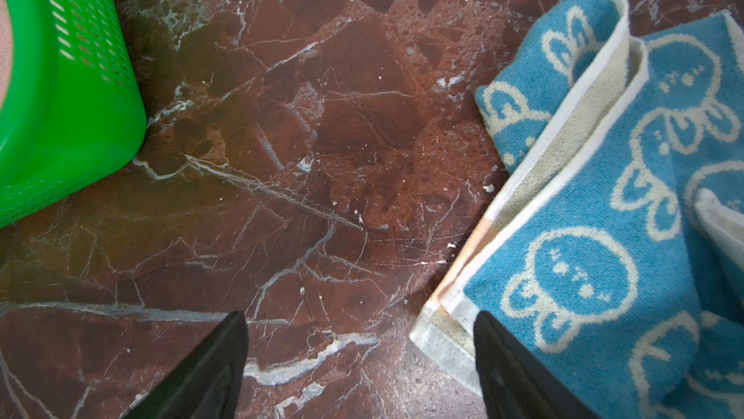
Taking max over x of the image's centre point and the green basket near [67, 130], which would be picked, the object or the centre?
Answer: The centre.
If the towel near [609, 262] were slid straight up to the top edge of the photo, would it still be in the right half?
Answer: Yes.
